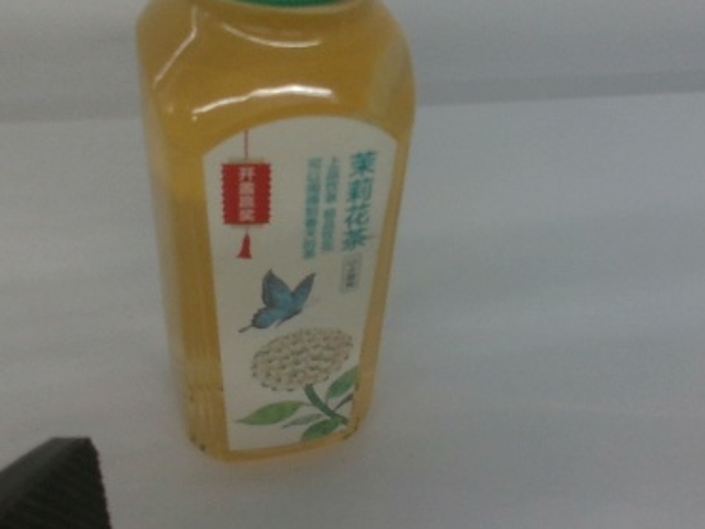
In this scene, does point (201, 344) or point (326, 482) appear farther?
point (326, 482)

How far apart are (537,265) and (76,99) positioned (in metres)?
0.246

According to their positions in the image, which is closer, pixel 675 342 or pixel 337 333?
pixel 337 333

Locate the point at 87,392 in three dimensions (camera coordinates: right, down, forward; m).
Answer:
(-0.087, 0.042, 0.290)

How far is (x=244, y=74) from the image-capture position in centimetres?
17.9

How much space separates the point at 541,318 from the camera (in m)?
0.331

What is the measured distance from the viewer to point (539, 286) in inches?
13.56

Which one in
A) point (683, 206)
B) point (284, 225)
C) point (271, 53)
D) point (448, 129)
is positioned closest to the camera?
point (271, 53)

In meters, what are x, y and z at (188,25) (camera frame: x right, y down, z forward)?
(-0.034, -0.050, 0.183)

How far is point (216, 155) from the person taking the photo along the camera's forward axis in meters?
0.187

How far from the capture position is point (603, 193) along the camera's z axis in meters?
0.395

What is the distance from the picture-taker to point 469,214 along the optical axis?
14.77 inches

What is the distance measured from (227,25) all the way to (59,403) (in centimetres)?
15.9

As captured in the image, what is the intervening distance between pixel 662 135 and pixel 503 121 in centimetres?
8.4

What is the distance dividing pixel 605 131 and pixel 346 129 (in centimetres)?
28.5

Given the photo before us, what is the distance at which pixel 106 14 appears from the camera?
0.417 metres

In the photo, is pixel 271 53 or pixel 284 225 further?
pixel 284 225

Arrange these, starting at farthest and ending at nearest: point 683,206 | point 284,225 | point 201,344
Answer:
point 683,206
point 201,344
point 284,225

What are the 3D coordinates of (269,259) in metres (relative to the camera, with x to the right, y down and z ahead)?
(-0.020, -0.001, 0.208)

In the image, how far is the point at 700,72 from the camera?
1.714ft

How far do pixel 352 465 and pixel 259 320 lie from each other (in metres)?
0.078

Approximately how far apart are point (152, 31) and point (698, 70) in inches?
16.67

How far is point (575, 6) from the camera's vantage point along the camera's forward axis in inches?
18.62
